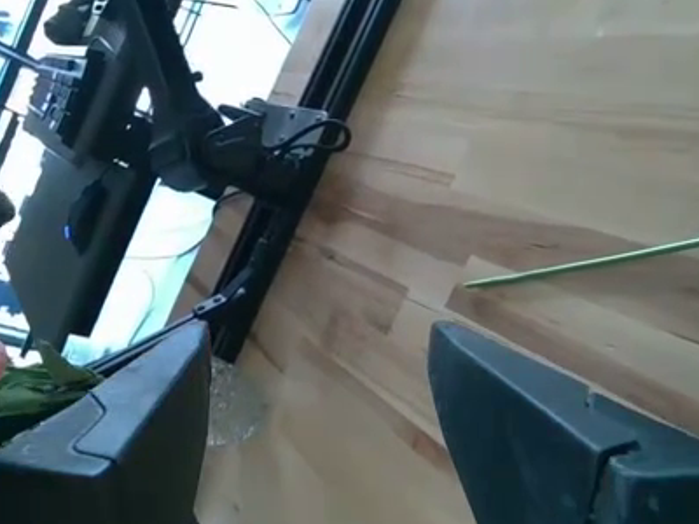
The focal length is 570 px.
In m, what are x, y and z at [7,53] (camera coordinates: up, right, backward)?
(1.149, -1.873, -2.869)

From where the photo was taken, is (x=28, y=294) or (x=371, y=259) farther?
(x=28, y=294)

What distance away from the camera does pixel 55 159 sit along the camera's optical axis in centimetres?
112.1

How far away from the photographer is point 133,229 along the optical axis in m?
0.899

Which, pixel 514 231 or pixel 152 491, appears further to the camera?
pixel 514 231

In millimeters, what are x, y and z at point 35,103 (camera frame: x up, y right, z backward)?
(303, -599, -1010)

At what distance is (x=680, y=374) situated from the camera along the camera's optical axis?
0.328m

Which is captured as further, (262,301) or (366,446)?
(262,301)

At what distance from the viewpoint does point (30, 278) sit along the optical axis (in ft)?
3.496

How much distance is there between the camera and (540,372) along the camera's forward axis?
8.7 centimetres

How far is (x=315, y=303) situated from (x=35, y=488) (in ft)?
1.697

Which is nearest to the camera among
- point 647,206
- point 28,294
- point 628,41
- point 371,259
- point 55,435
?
point 55,435

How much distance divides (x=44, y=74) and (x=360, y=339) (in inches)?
34.57

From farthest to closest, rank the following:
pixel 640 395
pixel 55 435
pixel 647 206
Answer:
1. pixel 647 206
2. pixel 640 395
3. pixel 55 435

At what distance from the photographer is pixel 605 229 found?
381mm

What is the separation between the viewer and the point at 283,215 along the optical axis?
1.986 feet

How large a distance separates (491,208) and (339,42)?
29.8 cm

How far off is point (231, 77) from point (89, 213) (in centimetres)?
207.9

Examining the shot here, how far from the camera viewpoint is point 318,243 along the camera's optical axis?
1.904 ft

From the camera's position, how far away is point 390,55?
0.589 meters

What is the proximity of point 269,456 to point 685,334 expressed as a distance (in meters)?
0.357

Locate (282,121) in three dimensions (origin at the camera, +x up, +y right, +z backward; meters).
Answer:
(0.162, -0.078, -0.645)

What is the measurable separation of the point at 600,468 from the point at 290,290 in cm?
53.1
